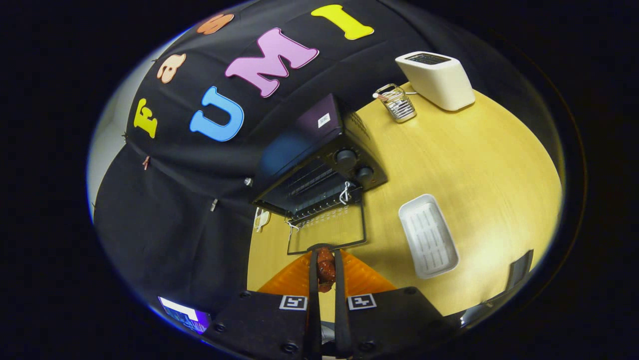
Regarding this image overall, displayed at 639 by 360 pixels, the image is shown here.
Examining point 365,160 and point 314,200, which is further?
point 314,200

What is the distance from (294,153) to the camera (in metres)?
0.33

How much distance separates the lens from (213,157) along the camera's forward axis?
2.628ft

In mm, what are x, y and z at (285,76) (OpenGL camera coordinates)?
(-162, 534, -529)

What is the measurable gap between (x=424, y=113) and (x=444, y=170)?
21.8 centimetres

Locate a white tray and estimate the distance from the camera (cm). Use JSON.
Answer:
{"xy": [428, 235], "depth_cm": 24.2}

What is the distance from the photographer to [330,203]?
1.322ft

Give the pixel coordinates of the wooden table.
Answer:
(489, 165)

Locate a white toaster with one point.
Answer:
(437, 78)

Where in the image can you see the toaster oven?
[319,160]

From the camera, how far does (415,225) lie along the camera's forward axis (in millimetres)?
267

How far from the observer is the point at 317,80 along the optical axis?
1.802ft

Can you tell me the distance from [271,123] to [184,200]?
887mm

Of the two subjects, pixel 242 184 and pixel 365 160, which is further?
pixel 242 184

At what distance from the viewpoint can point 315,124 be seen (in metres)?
0.33

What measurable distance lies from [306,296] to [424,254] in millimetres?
264

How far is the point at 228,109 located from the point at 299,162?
65.0 centimetres

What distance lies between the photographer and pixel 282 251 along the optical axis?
1.653 feet

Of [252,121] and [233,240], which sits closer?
[252,121]

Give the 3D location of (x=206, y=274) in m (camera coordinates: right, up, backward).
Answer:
(-0.803, -0.688, -0.739)

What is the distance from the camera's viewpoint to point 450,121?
28.8 centimetres
